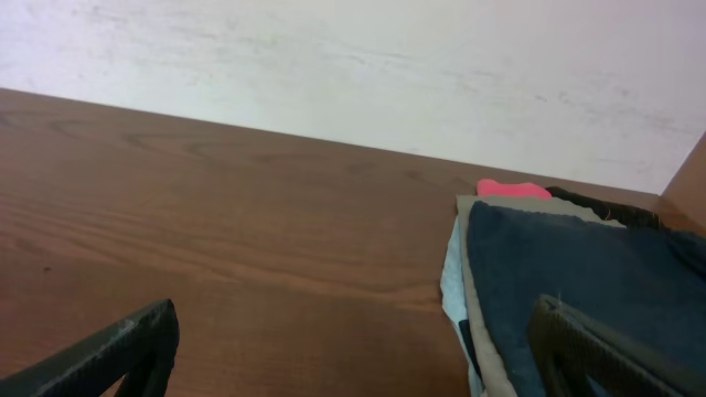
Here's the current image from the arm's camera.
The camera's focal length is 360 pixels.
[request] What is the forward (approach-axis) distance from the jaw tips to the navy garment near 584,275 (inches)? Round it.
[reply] 8 inches
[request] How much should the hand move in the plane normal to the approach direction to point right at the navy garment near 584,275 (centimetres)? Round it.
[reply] right: 23 centimetres, down: 14 centimetres
